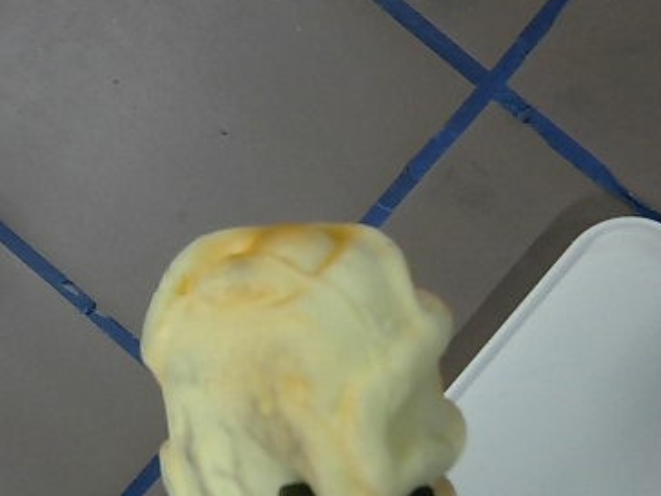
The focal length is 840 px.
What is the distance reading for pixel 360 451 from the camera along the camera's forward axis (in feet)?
0.495

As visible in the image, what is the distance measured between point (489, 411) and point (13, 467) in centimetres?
27.8

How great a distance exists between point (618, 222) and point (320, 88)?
0.167m

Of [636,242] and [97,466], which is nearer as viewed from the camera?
[636,242]

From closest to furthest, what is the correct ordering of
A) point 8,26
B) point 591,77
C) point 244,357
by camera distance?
point 244,357 < point 591,77 < point 8,26

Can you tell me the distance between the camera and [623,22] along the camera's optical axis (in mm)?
424

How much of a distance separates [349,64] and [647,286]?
0.189 m

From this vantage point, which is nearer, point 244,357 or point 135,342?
point 244,357

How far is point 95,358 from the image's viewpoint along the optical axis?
47.9 centimetres

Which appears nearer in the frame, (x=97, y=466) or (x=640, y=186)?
(x=640, y=186)

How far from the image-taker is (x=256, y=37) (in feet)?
1.463

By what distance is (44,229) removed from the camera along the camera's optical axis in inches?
18.66

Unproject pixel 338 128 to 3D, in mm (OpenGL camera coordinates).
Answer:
(4, 64, -447)

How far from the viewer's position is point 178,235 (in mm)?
465

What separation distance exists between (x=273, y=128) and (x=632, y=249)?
7.67 inches

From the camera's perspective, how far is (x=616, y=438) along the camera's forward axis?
17.55 inches

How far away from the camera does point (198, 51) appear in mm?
451

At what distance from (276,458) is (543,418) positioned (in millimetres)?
318

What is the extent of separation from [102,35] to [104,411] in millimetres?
212

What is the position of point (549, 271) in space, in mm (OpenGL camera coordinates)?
(111, -12, -436)

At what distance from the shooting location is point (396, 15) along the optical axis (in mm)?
436

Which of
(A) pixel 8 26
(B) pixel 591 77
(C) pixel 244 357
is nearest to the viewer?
(C) pixel 244 357

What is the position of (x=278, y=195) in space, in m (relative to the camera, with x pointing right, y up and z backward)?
(-0.028, 0.029, -0.455)
